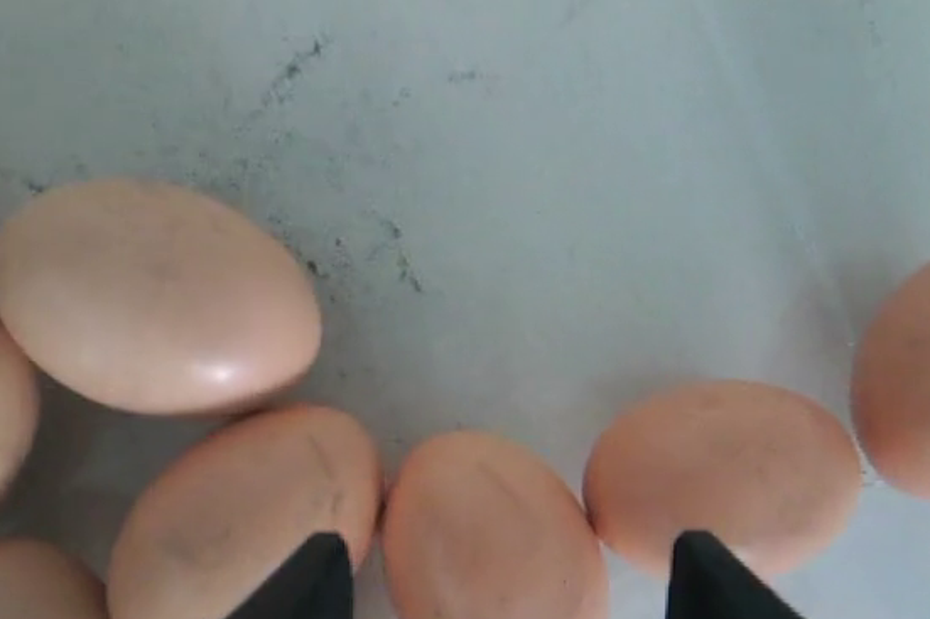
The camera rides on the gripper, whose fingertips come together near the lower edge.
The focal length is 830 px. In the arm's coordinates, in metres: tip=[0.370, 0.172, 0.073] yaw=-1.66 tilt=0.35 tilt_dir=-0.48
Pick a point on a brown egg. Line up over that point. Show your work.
Brown egg: at (490, 592)
Where the gripper would land: (485, 531)
Gap right in the picture ≈ 0.001 m
Gap up in the picture ≈ -0.012 m
Picture right, in the arm's axes = (cos(yaw), sin(yaw)) = (cos(-1.66), sin(-1.66)) = (-0.089, -0.996)
Picture up, in the arm's axes = (-sin(yaw), cos(yaw)) = (0.996, -0.089)
Move = gap right * picture right + gap up * picture up = 0.001 * (-0.089, -0.996) + (-0.012) * (0.996, -0.089) = (-0.012, 0.000) m
Target = tip + move = (0.370, 0.172) + (-0.012, 0.000) = (0.358, 0.172) m
Length of the move = sqrt((-0.012)^2 + 0.000^2) = 0.012 m
Already lined up (within 0.02 m)? 0.012 < 0.02, so yes
